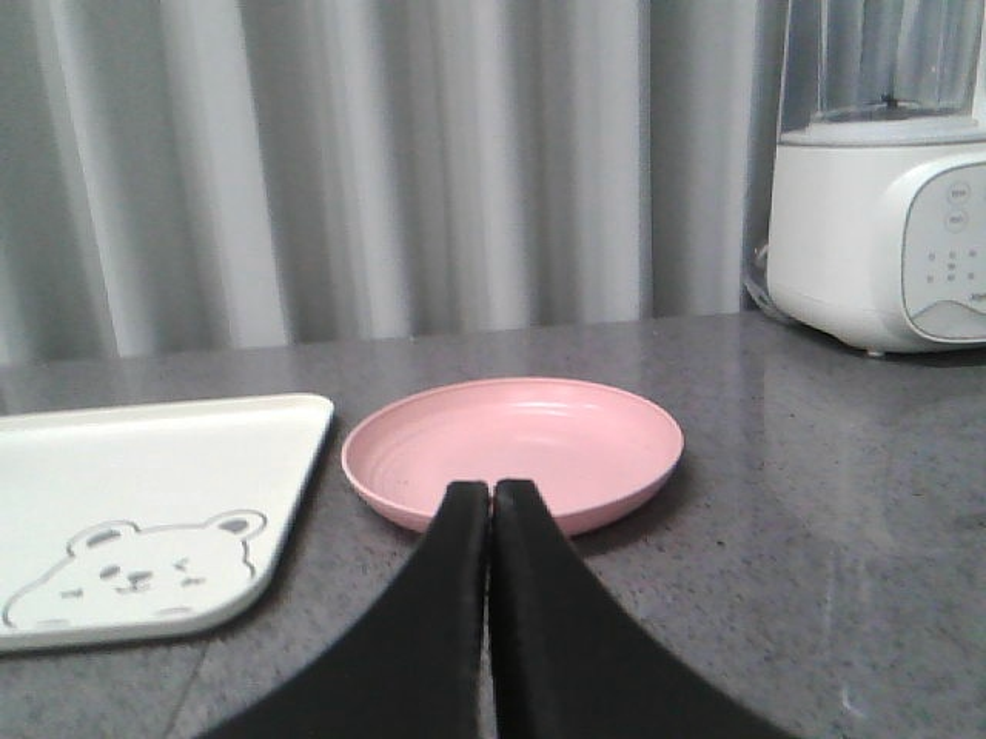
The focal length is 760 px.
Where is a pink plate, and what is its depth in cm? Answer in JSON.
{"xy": [516, 439], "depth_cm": 50.1}
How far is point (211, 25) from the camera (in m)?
0.703
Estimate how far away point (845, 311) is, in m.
0.618
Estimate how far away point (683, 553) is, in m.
0.376
